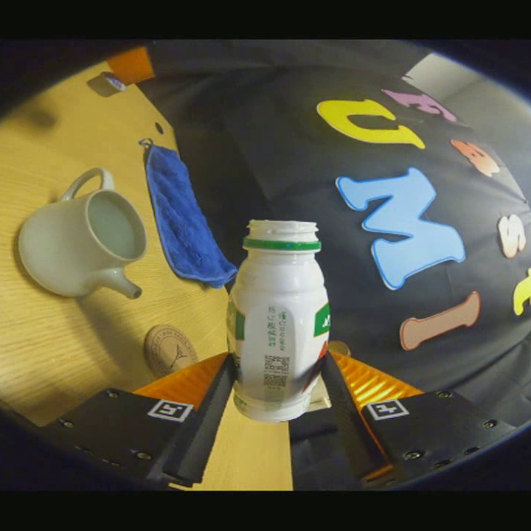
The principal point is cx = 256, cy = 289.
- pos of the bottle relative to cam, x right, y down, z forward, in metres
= (0.010, 0.011, 0.109)
